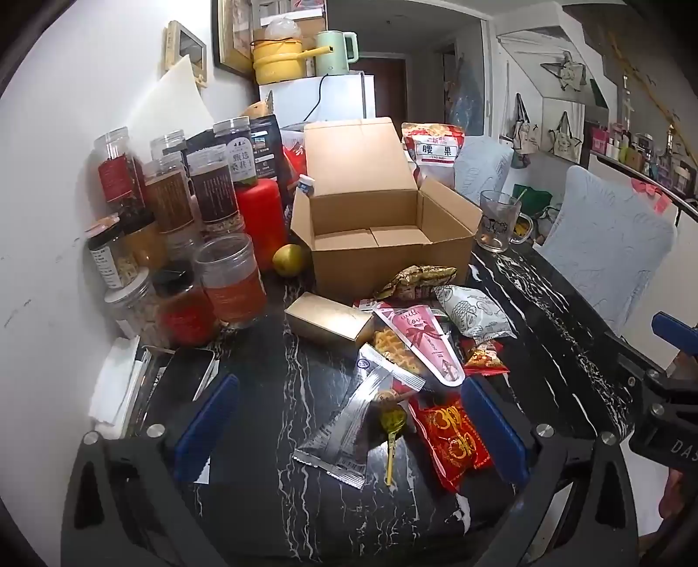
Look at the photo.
The overall length of the gold box near (326, 322) works out to 11 centimetres.
The yellow fruit has a width of 5 centimetres.
The nearer to the camera, of the red canister near (260, 201) and the pink waffle packet near (415, 326), is the pink waffle packet.
In this image, the depth of the gold box near (326, 322) is roughly 30 centimetres.
From the look of it, the yellow fruit is 42 centimetres from the camera.
To grasp the gold box near (326, 322), the gripper must open about 5 centimetres.
